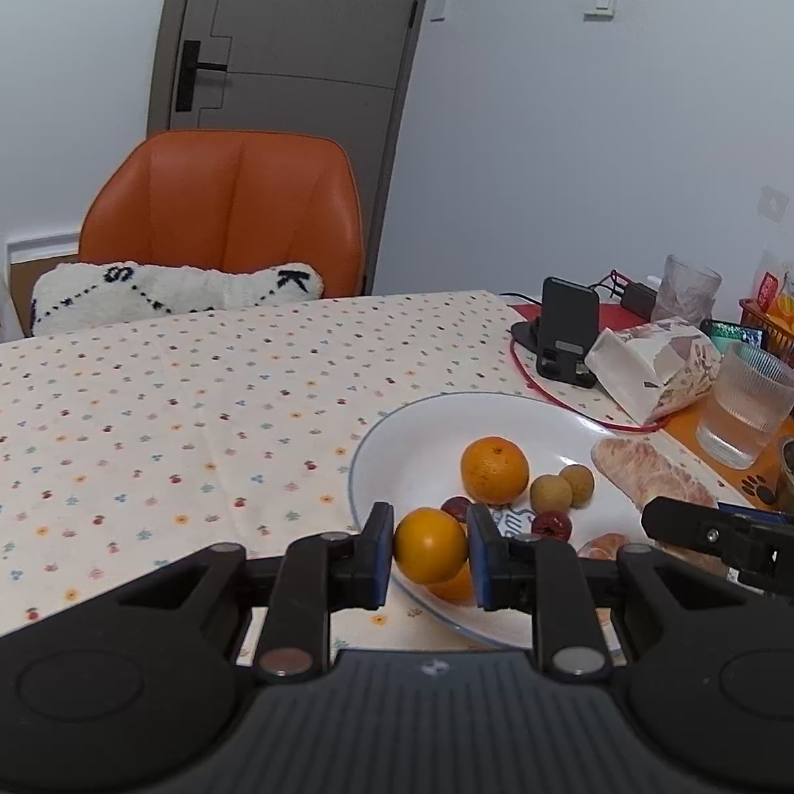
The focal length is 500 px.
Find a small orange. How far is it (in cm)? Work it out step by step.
Position in the image: (496, 473)
Endpoints: (494, 436), (494, 504)
Size in the image = 504 - 436 = 68 px
True size ~ 4.1 cm
Depth = focal length * true size / size in the image = 500 * 4.1 / 68 = 30.1 cm
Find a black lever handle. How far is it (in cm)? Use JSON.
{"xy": [189, 52], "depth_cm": 113.1}
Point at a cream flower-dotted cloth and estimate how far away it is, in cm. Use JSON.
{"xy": [62, 467], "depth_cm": 25.8}
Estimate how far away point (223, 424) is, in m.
0.334
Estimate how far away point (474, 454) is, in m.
0.301
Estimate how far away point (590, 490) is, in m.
0.313
